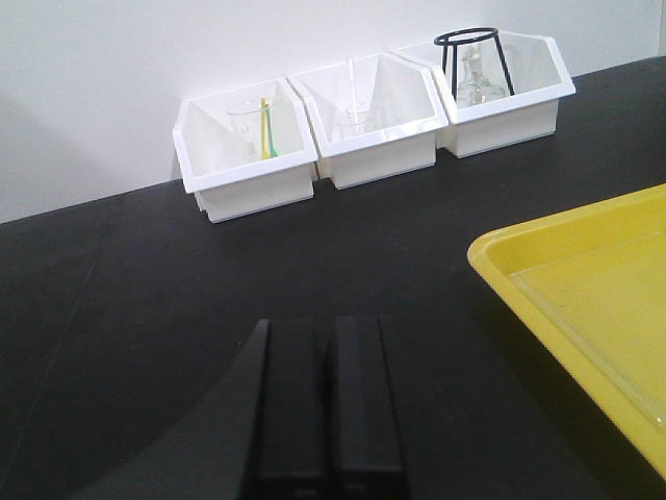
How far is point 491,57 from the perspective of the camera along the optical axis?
695mm

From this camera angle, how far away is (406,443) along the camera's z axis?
0.249 feet

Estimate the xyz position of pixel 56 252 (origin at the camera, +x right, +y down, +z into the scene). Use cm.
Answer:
(-33.7, 2.9, 65.1)

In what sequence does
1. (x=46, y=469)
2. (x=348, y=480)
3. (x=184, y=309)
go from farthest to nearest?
(x=184, y=309) > (x=46, y=469) > (x=348, y=480)

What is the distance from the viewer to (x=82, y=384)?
0.408 meters

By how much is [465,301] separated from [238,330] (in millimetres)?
185

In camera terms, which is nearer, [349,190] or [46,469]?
[46,469]

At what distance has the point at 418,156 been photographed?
25.20 inches

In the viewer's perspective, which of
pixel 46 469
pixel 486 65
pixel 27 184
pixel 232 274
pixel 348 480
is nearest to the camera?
pixel 348 480

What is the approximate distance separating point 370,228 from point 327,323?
0.156 metres

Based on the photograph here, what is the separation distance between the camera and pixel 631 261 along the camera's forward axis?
0.401 m

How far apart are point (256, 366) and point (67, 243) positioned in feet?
2.172

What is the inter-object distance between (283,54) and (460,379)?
0.583 m

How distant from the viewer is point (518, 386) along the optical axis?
1.035 ft

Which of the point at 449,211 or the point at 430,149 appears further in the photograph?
the point at 430,149

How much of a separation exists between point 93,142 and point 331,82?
36.8 centimetres

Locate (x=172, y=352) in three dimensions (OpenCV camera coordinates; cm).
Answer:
(-12.4, 10.1, 42.1)

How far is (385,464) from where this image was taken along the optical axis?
72 millimetres

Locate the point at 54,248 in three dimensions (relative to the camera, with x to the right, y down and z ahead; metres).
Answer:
(-0.348, 0.025, 0.667)

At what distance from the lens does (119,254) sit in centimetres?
61.0

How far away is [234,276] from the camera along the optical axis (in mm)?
509

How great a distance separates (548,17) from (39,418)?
859mm

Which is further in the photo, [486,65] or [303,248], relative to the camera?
[486,65]
